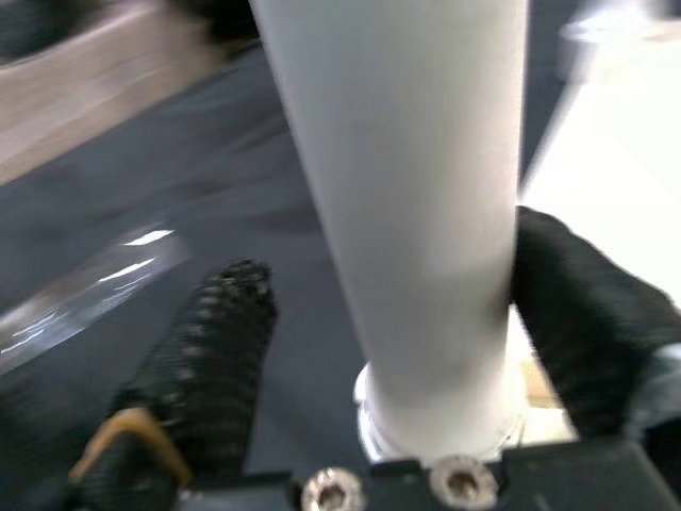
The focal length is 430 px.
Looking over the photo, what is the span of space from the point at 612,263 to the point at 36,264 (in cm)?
32.6

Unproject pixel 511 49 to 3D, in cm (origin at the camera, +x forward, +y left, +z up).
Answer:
(6.2, -2.4, 2.9)

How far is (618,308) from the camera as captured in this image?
6.3 cm

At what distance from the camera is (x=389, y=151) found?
0.209ft

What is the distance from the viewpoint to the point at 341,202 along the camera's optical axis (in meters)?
0.070

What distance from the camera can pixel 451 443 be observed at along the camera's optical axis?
0.100 meters

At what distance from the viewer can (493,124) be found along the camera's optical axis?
2.55 inches

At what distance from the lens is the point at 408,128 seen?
0.062 m

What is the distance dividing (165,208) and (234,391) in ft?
0.887

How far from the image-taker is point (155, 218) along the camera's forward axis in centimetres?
30.4

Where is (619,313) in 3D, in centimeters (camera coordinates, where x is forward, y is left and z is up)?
(6.3, -4.0, -0.9)

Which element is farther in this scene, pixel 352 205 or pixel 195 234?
pixel 195 234

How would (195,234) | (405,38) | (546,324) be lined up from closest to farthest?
(405,38)
(546,324)
(195,234)

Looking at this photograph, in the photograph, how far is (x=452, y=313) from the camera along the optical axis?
79mm

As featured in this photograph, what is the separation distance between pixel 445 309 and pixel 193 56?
35.17 inches

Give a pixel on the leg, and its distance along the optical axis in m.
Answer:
(414, 212), 0.067 m

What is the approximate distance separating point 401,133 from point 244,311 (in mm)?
45

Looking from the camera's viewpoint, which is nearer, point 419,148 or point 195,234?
point 419,148
